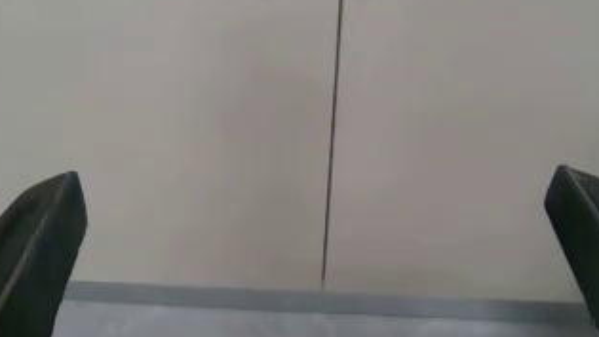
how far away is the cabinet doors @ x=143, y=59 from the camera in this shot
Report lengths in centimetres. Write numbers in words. Sixty-two centimetres.
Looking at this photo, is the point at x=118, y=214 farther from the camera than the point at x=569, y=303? Nope.
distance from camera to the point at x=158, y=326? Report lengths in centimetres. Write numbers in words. Ninety-three centimetres.
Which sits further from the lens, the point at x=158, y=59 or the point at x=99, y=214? The point at x=99, y=214.
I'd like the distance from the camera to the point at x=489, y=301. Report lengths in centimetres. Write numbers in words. Ninety-two centimetres.
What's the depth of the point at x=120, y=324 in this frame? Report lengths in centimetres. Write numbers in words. Ninety-three centimetres.
